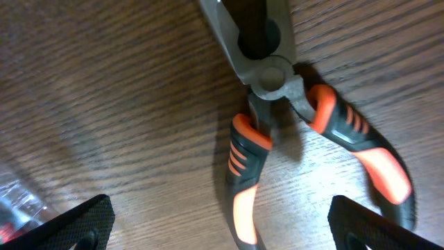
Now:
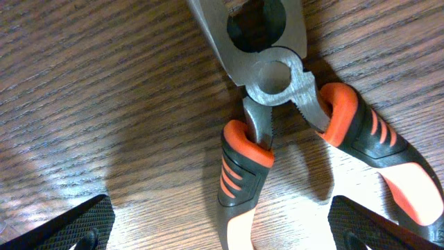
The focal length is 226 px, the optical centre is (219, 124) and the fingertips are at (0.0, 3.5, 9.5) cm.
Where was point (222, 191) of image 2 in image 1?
[230, 170]
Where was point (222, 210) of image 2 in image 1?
[229, 188]
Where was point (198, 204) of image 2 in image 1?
[208, 187]
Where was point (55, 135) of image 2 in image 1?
[96, 124]
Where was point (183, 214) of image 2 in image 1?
[195, 196]
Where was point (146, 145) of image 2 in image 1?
[169, 134]
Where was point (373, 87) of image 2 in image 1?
[351, 89]
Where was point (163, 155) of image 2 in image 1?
[182, 142]
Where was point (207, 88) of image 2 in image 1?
[220, 88]
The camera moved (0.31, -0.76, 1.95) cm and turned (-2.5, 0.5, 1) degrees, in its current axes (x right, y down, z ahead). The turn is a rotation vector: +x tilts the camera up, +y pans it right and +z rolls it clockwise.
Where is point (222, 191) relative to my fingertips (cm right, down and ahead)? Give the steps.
In image 1: (230, 170)
Lens distortion: small
Corrected for the turn = (230, 170) rotated by (2.5, -0.5, -1) degrees = (229, 160)
Parallax in y = 160 - 191 = -31 px
Pixels from centre = 160 - 124 = 36 px
Depth = (focal length * move down - pixels from centre * move ahead) / parallax = (226 * (-0.76) - 36 * 1.95) / (-31) = (-171.76 - 70.2) / (-31) = -241.96 / (-31) = 7.8 cm
Right of the camera = (x - centre x) * depth / focal length = (222 - 219) * 7.8 / 226 = 0.1 cm
Down from the camera = (y - centre y) * depth / focal length = (191 - 124) * 7.8 / 226 = 2.3 cm
Offset = (right, down, depth) - fingertips = (0.1, 2.3, 7.8) - (0.0, 3.5, 9.5) = (0.1, -1.2, -1.7) cm
Would the fingertips close on that exact spot? maybe
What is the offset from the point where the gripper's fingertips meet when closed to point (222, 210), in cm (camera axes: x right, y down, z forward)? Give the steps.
In image 1: (229, 188)
Lens distortion: small
Corrected for the turn = (229, 188) rotated by (2.5, -0.5, -1) degrees = (228, 177)
Parallax in y = 177 - 210 = -33 px
Pixels from centre = 177 - 124 = 53 px
Depth = (focal length * move down - pixels from centre * move ahead) / parallax = (226 * (-0.76) - 53 * 1.95) / (-33) = (-171.76 - 103.35) / (-33) = -275.11 / (-33) = 8.3 cm
Right of the camera = (x - centre x) * depth / focal length = (222 - 219) * 8.3 / 226 = 0.1 cm
Down from the camera = (y - centre y) * depth / focal length = (210 - 124) * 8.3 / 226 = 3.2 cm
Offset = (right, down, depth) - fingertips = (0.1, 3.2, 8.3) - (0.0, 3.5, 9.5) = (0.1, -0.3, -1.2) cm
Would the fingertips close on that exact spot? yes
